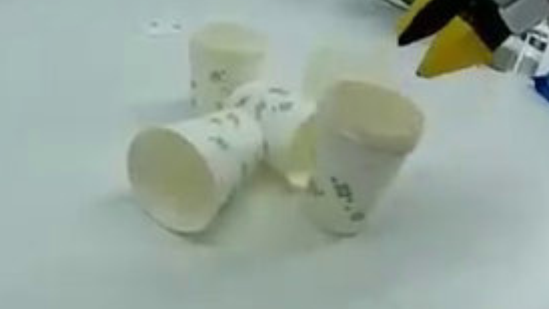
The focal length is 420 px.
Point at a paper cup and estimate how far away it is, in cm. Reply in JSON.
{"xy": [187, 165], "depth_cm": 26.3}
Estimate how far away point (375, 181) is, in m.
0.268
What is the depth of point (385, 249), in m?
0.303
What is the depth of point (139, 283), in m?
0.243
